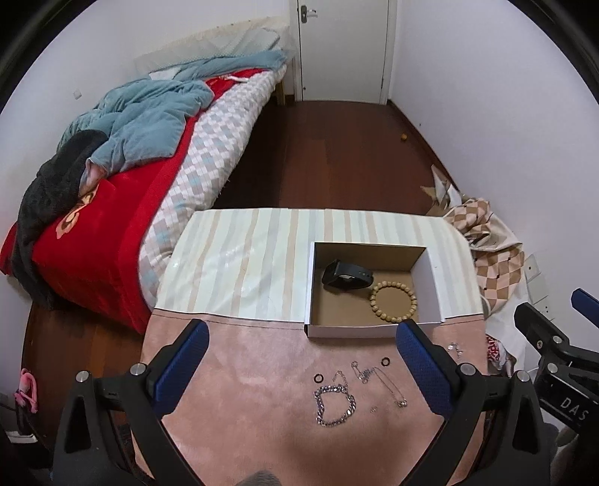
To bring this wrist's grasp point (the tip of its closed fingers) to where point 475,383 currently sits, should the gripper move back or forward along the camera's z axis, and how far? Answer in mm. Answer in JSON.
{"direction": "back", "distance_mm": 77}

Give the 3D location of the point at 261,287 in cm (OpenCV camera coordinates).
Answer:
(-6.2, 5.3, 35.3)

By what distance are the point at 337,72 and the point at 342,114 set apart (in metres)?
0.509

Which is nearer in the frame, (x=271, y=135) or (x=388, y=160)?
(x=388, y=160)

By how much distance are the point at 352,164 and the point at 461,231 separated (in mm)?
800

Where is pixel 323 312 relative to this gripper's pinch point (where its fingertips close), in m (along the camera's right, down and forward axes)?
(0.032, 0.051, 0.196)

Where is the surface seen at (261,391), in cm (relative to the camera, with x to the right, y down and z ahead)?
(-5.3, 18.5, 26.6)

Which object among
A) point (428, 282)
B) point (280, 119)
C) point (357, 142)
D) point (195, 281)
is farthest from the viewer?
point (280, 119)

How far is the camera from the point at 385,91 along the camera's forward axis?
1729 mm

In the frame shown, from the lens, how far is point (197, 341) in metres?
0.093

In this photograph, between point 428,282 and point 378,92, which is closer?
point 428,282

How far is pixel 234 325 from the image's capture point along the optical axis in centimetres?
31.9

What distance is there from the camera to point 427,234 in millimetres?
397

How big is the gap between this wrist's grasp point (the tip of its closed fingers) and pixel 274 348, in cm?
20.0

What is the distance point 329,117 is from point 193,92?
1.281 m

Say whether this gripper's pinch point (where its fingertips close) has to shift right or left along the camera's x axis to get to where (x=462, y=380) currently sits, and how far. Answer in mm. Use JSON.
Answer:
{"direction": "right", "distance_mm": 58}

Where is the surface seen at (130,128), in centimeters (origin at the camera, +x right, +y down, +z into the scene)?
(-54.5, -40.1, 49.8)

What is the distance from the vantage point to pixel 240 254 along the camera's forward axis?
1.272 ft

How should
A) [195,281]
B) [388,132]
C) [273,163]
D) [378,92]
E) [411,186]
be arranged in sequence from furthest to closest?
[378,92], [388,132], [273,163], [411,186], [195,281]

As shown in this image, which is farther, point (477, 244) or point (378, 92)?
point (378, 92)

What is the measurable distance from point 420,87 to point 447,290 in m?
1.649

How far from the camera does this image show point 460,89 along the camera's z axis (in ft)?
2.508

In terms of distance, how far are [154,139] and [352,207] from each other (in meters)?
0.873

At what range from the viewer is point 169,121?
0.526 meters

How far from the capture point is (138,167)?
50.4 centimetres

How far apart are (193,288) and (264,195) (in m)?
0.830

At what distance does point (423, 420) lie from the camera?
225mm
